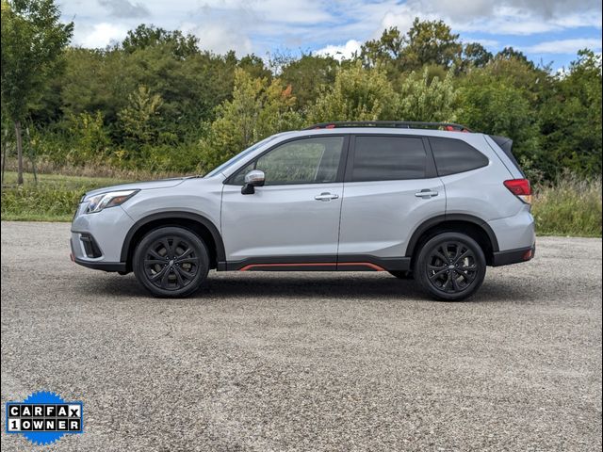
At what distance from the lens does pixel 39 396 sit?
422 centimetres

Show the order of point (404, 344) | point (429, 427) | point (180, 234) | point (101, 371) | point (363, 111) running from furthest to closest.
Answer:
1. point (363, 111)
2. point (180, 234)
3. point (404, 344)
4. point (101, 371)
5. point (429, 427)

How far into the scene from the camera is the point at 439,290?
779 centimetres

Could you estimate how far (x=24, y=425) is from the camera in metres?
3.62

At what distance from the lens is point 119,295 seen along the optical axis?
7836 mm

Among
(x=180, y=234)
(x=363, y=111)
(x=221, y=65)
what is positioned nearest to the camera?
(x=180, y=234)

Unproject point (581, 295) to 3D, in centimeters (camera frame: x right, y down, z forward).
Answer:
(335, 83, 880)

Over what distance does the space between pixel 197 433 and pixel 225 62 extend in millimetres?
21031

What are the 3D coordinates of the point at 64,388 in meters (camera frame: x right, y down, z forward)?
(-1.52, 1.04, 4.73)

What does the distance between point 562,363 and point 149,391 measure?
320 centimetres

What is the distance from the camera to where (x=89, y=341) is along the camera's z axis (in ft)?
19.3

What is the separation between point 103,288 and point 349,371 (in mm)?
3890

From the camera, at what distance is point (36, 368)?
16.8 feet

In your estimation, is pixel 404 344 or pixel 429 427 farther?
pixel 404 344

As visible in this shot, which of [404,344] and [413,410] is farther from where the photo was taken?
[404,344]

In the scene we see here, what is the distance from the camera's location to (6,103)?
5.49 metres

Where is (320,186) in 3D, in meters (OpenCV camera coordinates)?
(0.20, -0.41, 7.68)

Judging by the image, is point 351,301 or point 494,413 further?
point 351,301

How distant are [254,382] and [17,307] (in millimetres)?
3199

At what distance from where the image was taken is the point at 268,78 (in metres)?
21.8

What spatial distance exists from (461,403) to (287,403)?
111cm

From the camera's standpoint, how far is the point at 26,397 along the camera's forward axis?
4.55m

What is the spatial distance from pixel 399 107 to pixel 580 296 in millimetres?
9764
